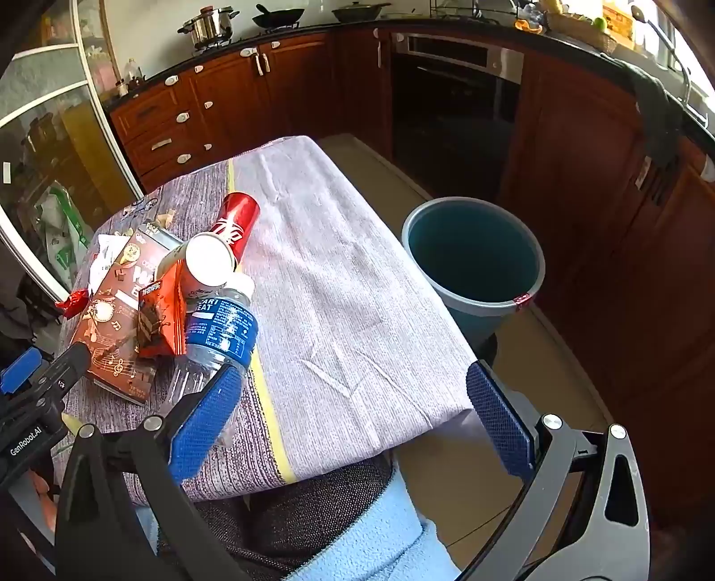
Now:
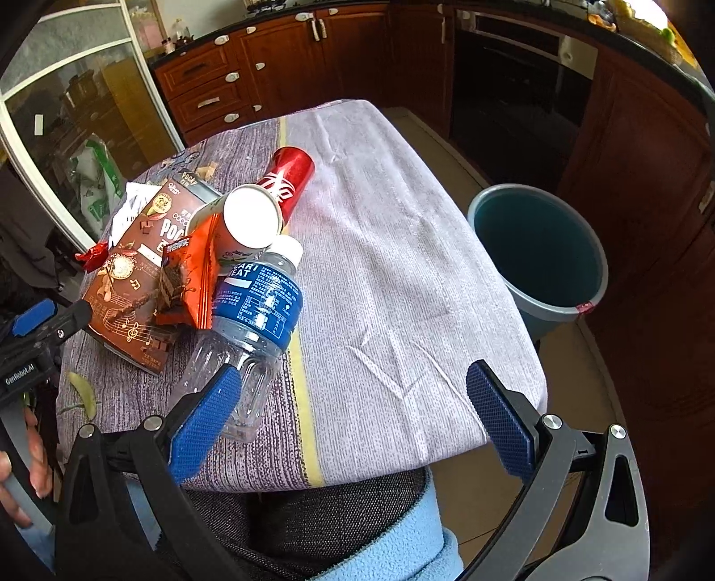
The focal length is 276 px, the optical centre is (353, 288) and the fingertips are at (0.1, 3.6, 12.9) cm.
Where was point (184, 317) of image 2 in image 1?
[162, 349]
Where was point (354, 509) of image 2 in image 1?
[329, 503]
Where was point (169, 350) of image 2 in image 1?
[151, 381]
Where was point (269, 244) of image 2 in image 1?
[225, 281]
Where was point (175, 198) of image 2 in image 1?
[143, 247]
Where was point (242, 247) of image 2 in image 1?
[204, 286]
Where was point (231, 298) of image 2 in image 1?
[199, 328]
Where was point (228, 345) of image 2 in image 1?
[200, 366]
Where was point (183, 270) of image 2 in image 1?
[158, 309]
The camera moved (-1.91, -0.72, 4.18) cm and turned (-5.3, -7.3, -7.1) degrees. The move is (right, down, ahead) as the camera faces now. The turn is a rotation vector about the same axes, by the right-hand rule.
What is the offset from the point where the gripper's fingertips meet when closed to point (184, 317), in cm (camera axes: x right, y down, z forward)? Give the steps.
Match in image 1: (162, 349)
Lens distortion: too large to triangulate
Depth by eye ~ 15.8 cm
Right of the camera ~ -11.2 cm
Down from the camera ~ 1.9 cm
Offset = (right, down, depth) - fingertips = (-11.2, 1.9, 15.8) - (0.1, 3.6, 12.9) = (-11.3, -1.7, 2.9) cm
Between the fingers? no
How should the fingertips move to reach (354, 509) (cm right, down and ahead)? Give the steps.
Match in image 1: (329, 503)
Lens distortion: too large to triangulate
Depth by eye ~ 16.8 cm
Right of the camera ~ 0.1 cm
Down from the camera ~ 17.6 cm
Offset = (right, down, depth) - fingertips = (0.1, 17.6, 16.8) - (0.1, 3.6, 12.9) = (0.0, 14.0, 3.9) cm
Between the fingers? no
